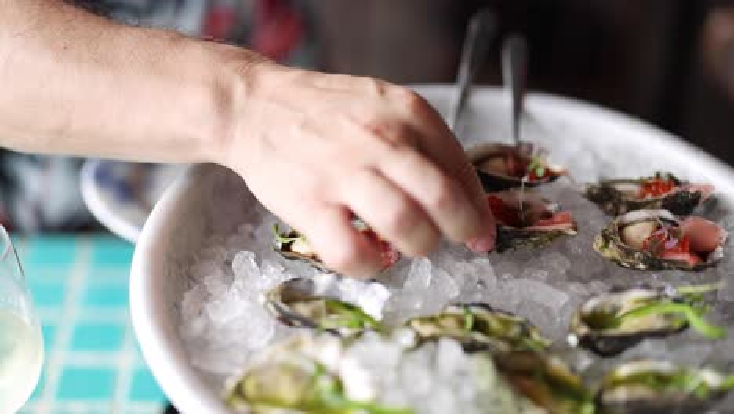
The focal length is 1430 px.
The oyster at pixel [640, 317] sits 780 mm from the camera.
